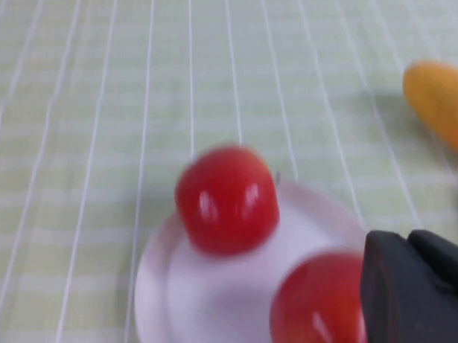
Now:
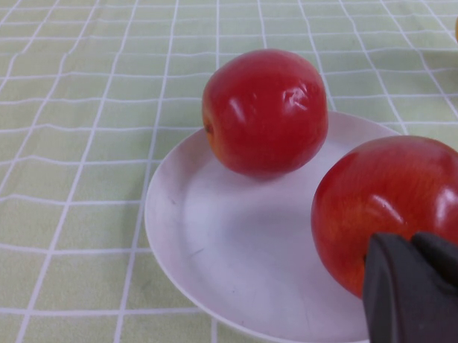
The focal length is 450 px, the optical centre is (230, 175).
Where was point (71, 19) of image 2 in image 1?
[50, 60]
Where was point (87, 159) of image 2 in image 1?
[81, 228]
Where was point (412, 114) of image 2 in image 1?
[360, 171]
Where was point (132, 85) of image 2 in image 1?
[114, 141]
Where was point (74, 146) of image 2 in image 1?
[68, 214]
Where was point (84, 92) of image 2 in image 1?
[71, 151]
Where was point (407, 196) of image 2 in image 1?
[335, 318]
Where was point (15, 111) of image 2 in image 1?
[10, 175]
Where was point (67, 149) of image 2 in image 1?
[62, 218]
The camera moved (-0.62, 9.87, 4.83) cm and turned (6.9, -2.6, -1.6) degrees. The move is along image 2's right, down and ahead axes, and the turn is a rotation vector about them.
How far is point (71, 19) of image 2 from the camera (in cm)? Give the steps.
In image 1: (50, 60)
Lens distortion: small
With the camera's turn undone = (50, 60) rotated by (-6.9, 2.6, 1.6) degrees = (80, 113)
Parallax in y = 113 − 19 = 94 px
Pixels from centre = 113 − 175 = -62 px
Depth = (focal length × move down − pixels from centre × move ahead) / parallax = (450 × 9.87 − (-62) × 4.83) / 94 = (4441.5 − (-299.46)) / 94 = 4740.96 / 94 = 50.4 cm
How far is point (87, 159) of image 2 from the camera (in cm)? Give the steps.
In image 1: (81, 228)
Lens distortion: small
With the camera's turn undone = (81, 228) rotated by (-6.9, 2.6, 1.6) degrees = (98, 279)
Parallax in y = 279 − 159 = 120 px
Pixels from centre = 279 − 175 = 104 px
Depth = (focal length × move down − pixels from centre × move ahead) / parallax = (450 × 9.87 − 104 × 4.83) / 120 = (4441.5 − 502.32) / 120 = 3939.18 / 120 = 32.8 cm
